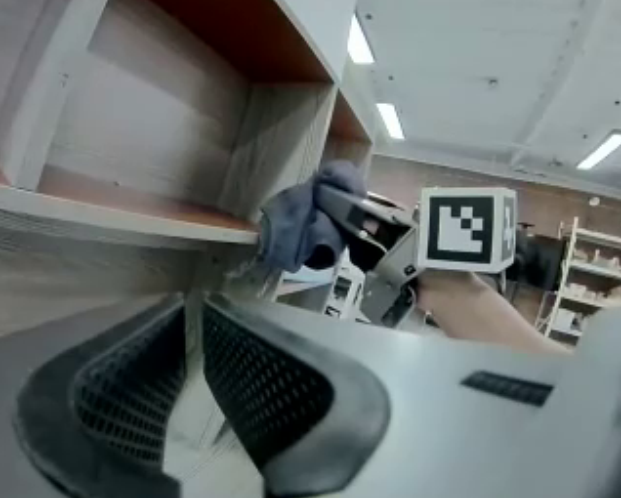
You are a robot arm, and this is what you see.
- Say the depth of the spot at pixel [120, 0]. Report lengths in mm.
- 171 millimeters
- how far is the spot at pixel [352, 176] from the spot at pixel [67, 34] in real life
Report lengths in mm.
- 308 millimeters
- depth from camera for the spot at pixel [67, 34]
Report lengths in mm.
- 80 millimeters
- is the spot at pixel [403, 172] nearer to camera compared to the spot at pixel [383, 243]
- no
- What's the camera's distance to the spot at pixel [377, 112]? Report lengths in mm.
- 3931 millimeters
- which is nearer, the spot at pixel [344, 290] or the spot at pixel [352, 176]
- the spot at pixel [352, 176]
